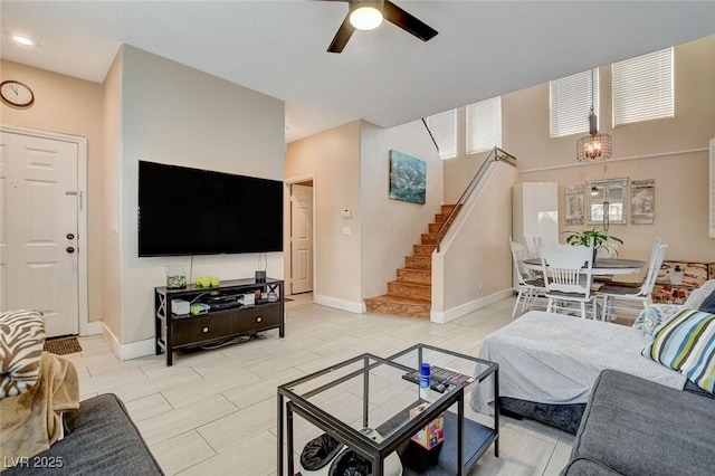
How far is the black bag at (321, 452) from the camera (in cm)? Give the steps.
Edges: (332, 437), (303, 468)
True size ≈ 18.0 cm
Size in pixels = √((332 − 303)² + (468 − 437)²) = 42 px
Focal length ≈ 320 px
Depth = focal length × true size / size in pixels = 320 × 18.0 / 42 = 137.1 cm
